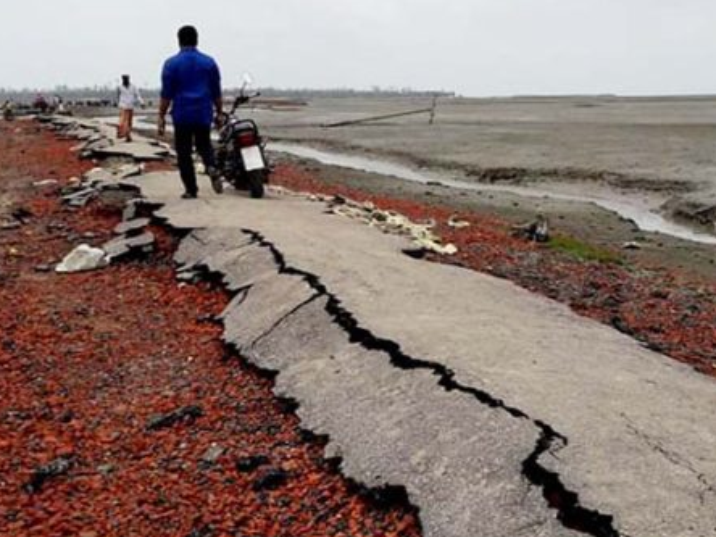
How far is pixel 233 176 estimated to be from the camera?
12891 millimetres

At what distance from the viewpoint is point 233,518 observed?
4444mm

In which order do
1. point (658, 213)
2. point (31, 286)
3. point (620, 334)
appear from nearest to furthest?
point (620, 334), point (31, 286), point (658, 213)

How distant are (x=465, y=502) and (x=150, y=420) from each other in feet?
7.71

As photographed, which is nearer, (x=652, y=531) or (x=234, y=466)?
(x=652, y=531)

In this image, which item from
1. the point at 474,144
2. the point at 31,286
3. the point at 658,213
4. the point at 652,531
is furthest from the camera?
the point at 474,144

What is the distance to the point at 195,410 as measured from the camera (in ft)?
18.8

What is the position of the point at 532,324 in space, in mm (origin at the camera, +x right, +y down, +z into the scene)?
(1275, 411, 6826)

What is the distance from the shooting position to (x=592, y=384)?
17.4 ft

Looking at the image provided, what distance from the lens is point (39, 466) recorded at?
5177 mm

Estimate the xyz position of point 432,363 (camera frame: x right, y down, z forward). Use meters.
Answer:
(0.45, 0.56, 5.63)

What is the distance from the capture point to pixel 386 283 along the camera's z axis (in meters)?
7.80

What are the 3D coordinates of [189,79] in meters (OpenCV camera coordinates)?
(-1.91, -2.17, 11.23)

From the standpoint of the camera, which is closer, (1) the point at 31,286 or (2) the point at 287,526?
(2) the point at 287,526

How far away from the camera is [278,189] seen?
1407 cm

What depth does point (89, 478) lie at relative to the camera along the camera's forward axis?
503 cm

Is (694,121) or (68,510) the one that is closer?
(68,510)

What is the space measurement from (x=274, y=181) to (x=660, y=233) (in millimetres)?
7251

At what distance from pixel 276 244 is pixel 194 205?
2.79 m

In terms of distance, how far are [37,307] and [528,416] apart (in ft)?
16.1

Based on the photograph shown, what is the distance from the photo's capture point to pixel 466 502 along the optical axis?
4.02m

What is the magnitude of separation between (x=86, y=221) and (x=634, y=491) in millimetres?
9289

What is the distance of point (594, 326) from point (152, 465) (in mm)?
3645
